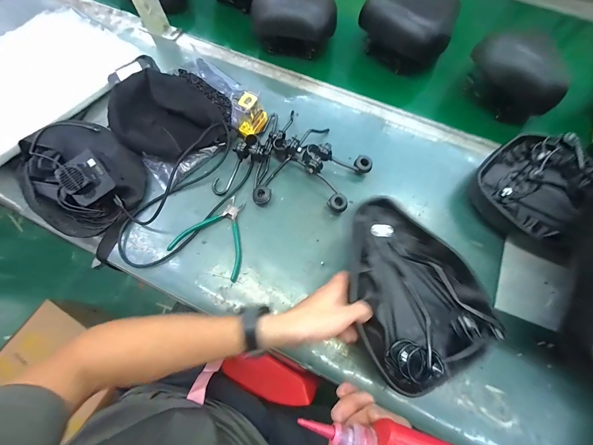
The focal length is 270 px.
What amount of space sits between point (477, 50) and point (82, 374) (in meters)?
0.803

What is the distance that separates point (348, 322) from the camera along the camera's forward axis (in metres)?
0.331

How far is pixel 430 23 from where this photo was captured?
1.805 feet

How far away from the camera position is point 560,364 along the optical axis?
40.8 centimetres

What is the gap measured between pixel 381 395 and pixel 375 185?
0.358m

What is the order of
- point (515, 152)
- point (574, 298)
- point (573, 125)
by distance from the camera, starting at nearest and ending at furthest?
point (574, 298), point (515, 152), point (573, 125)

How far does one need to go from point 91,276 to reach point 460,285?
1.395 meters

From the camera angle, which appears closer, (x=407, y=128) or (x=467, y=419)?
(x=467, y=419)

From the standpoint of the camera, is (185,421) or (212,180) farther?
(212,180)

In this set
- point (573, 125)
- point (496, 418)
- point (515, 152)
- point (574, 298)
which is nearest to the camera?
point (574, 298)

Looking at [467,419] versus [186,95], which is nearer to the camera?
[467,419]

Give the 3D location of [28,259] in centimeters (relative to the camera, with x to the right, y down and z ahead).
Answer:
(-120.1, 16.6, 122.4)

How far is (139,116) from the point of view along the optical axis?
0.526 metres

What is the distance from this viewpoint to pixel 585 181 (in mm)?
462

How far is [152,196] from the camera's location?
0.529 metres

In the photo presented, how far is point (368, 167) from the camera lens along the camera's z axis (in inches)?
20.16

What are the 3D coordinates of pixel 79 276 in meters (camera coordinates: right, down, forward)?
(-0.957, 0.240, 1.202)

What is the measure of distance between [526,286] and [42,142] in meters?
0.898

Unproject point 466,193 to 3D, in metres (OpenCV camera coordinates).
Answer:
(0.326, -0.056, 0.523)

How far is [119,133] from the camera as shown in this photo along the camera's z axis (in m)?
0.500

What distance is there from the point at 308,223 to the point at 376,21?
1.436 ft

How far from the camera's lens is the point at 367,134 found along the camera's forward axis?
0.576 meters

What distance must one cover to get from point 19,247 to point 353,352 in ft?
5.015
